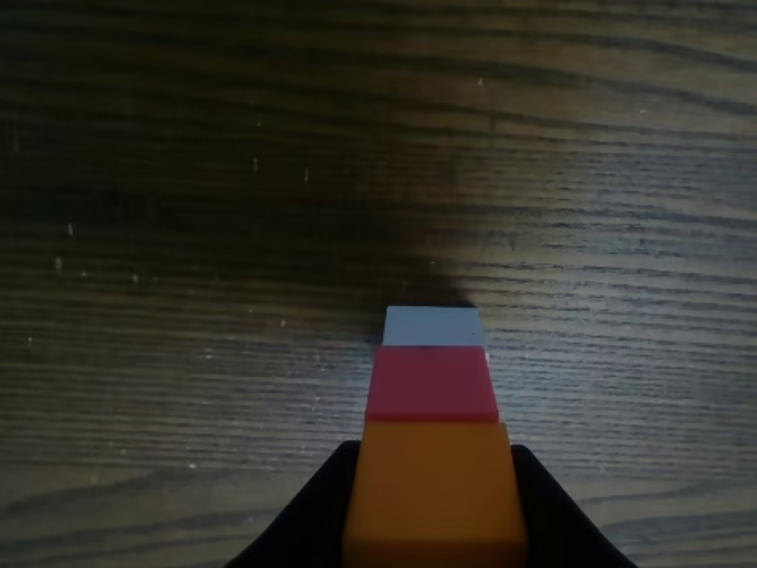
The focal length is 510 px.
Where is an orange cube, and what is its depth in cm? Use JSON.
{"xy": [436, 510], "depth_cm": 7.3}
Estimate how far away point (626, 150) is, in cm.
13.2
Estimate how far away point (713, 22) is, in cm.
12.2
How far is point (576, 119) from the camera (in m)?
0.129
